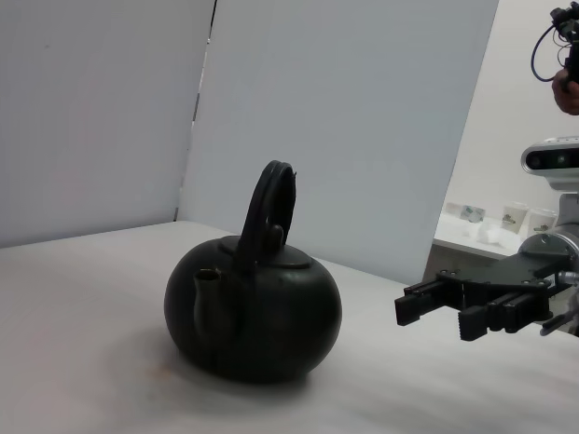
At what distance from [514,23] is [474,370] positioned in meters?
2.059

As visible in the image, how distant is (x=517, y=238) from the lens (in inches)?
77.67

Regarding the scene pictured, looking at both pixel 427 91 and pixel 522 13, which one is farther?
pixel 522 13

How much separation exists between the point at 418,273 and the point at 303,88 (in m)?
0.315

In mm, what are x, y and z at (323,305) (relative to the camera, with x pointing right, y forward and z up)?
(24, 399, -62)

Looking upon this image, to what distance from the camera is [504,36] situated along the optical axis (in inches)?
88.67

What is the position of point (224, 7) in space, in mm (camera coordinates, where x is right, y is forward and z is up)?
(-98, 856, 314)

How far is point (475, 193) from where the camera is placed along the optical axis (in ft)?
7.627

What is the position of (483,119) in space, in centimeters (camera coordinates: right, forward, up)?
(77.8, 230.5, 39.2)

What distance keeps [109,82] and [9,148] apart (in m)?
0.159

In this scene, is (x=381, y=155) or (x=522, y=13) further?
(x=522, y=13)

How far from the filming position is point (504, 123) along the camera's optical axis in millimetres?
2281

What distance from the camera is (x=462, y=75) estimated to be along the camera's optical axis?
0.774 meters

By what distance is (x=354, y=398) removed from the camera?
416 mm

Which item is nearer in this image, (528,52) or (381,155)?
(381,155)

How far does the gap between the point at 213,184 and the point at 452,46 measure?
1.309 feet

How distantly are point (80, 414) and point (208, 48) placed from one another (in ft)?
2.156

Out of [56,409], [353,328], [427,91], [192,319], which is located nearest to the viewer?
[56,409]

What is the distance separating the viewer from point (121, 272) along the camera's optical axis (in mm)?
586

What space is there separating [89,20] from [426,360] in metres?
0.494

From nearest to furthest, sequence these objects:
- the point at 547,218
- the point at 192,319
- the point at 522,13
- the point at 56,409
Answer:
the point at 56,409 < the point at 192,319 < the point at 547,218 < the point at 522,13

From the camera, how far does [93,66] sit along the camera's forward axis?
0.642 meters

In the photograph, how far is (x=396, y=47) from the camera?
791mm
